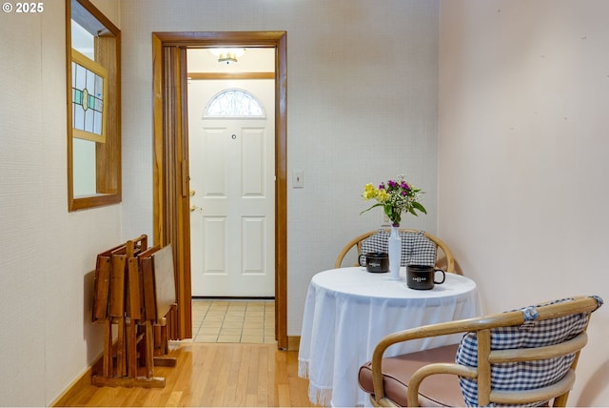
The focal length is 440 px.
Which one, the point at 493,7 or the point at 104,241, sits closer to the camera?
the point at 493,7

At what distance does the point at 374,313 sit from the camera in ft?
5.36

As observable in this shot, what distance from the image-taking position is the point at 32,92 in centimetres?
187

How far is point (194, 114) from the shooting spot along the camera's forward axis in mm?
4027

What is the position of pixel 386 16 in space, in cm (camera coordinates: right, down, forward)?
(54, -122, 285)

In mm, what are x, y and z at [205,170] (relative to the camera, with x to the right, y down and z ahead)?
(-921, -313, 4062)

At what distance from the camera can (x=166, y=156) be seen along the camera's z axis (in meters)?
2.90

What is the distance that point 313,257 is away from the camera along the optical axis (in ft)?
9.53

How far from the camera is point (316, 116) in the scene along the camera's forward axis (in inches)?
113

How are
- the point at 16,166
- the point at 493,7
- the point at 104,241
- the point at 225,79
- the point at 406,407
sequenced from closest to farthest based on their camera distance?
the point at 406,407
the point at 16,166
the point at 493,7
the point at 104,241
the point at 225,79

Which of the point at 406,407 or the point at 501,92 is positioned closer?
the point at 406,407

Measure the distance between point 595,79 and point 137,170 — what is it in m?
2.48

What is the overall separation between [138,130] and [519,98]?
221 cm

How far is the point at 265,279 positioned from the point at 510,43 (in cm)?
292

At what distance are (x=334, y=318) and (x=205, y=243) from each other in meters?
2.60

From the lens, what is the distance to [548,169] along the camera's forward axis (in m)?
1.65

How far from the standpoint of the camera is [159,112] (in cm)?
285

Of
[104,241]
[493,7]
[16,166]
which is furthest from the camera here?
[104,241]

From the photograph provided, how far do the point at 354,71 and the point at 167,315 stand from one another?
6.66 ft

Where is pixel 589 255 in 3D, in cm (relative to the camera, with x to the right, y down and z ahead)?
(92, 17, 142)

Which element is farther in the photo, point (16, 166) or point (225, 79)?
point (225, 79)

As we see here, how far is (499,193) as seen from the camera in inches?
81.0

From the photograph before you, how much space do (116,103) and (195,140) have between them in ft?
4.28
